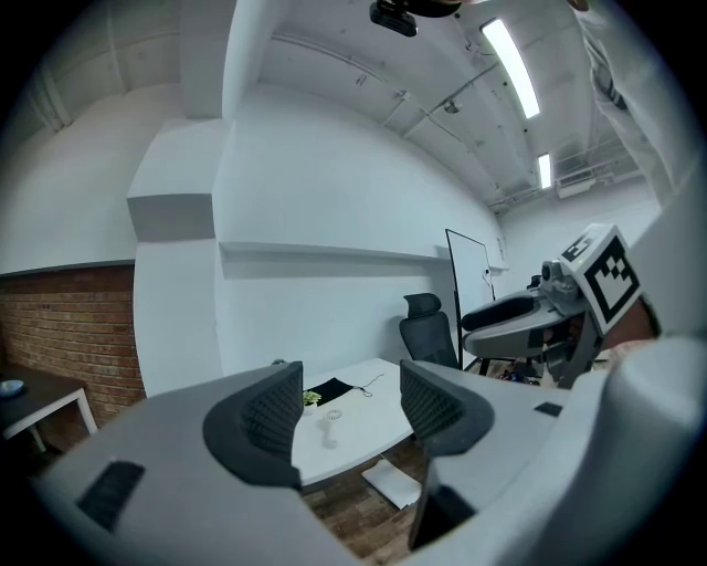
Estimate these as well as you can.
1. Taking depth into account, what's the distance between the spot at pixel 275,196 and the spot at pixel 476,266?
196.7 cm
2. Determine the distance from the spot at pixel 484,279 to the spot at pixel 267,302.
217.9 cm
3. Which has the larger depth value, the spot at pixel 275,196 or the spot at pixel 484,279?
the spot at pixel 484,279
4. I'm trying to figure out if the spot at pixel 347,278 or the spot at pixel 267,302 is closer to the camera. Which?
the spot at pixel 267,302
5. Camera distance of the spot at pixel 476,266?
158.2 cm
